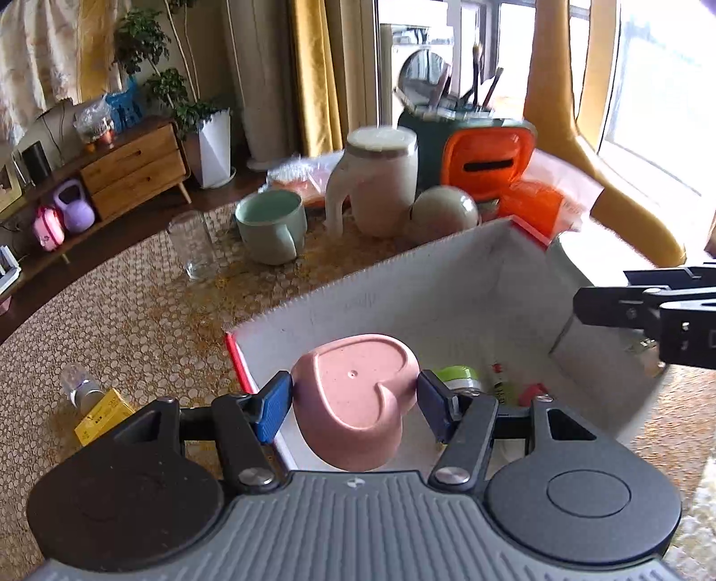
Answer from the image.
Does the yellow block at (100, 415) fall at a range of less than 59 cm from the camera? yes
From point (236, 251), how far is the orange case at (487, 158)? 39 cm
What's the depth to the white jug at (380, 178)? 38 cm
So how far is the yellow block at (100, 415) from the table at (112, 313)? 19 cm
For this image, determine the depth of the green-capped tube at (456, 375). 25 cm
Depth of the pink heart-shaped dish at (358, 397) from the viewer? 14 cm
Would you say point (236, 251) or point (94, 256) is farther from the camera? point (94, 256)
